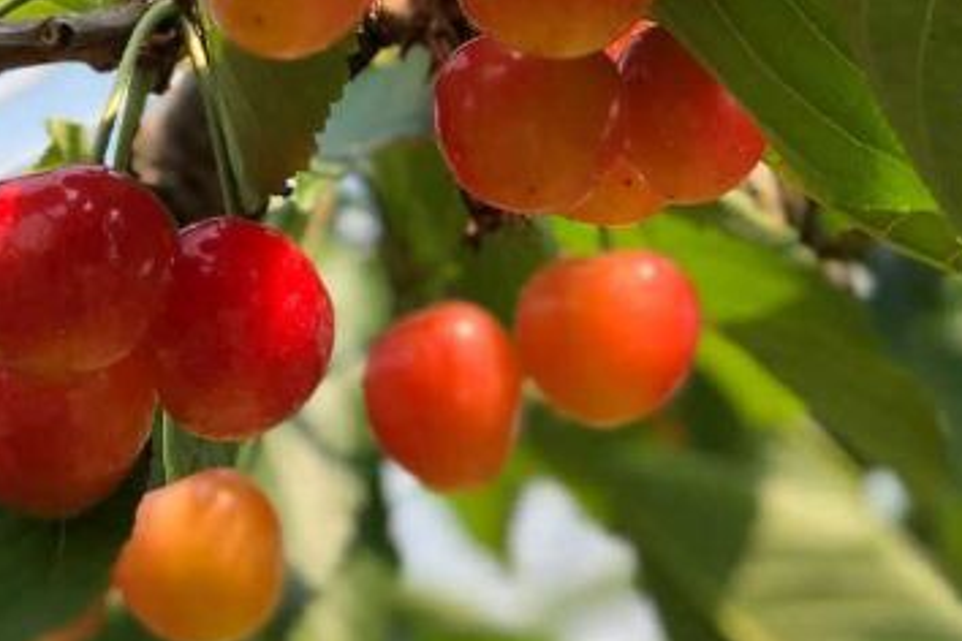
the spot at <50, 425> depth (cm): 29.3
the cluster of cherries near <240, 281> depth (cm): 28.8
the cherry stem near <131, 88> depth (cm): 31.5
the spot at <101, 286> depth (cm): 28.0
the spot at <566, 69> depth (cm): 29.2
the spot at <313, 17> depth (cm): 26.6
